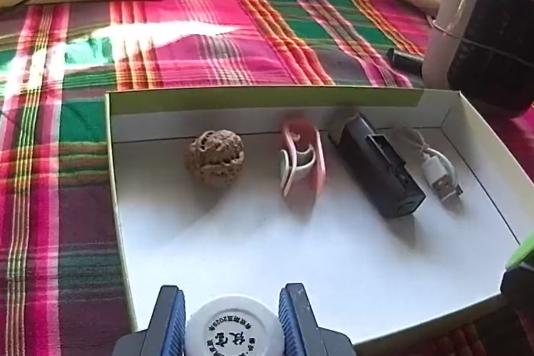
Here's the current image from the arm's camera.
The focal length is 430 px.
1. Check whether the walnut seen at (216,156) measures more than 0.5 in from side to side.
Yes
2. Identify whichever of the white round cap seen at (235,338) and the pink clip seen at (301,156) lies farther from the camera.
pink clip
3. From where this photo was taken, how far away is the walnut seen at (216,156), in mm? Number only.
204
